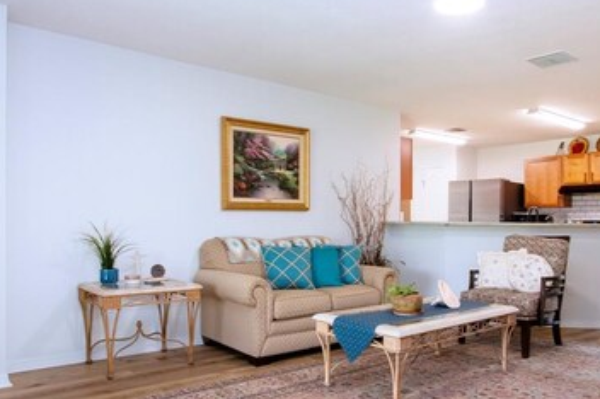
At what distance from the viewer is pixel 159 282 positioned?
4.05 meters

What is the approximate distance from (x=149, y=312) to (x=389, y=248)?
9.64 ft

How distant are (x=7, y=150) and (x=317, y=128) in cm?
288

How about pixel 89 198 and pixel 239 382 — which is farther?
pixel 89 198

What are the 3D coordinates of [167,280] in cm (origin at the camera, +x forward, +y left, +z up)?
(423, 103, -64)

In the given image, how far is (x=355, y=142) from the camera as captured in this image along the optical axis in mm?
5938

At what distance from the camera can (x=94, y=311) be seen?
164 inches

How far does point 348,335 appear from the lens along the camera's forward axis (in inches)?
122

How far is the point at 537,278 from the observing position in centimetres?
443

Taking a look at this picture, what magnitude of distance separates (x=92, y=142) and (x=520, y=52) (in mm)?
3348

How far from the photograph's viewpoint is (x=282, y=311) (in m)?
3.89

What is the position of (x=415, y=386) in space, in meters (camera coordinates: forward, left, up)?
(3.33, -0.74, -1.19)

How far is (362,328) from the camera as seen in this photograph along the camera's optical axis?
3.05 metres

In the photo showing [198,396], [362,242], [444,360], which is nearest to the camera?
[198,396]

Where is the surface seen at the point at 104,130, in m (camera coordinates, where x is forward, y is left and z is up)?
(4.22, 1.50, 0.53)

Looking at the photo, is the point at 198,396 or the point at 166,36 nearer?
the point at 198,396

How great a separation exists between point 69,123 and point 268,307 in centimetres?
201

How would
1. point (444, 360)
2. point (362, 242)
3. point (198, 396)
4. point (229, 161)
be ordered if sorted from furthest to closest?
1. point (362, 242)
2. point (229, 161)
3. point (444, 360)
4. point (198, 396)

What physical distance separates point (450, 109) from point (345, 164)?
146 cm

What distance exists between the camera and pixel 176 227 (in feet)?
14.9

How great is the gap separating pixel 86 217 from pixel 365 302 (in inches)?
90.7

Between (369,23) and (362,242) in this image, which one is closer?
(369,23)

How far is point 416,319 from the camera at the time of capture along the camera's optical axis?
10.7 ft
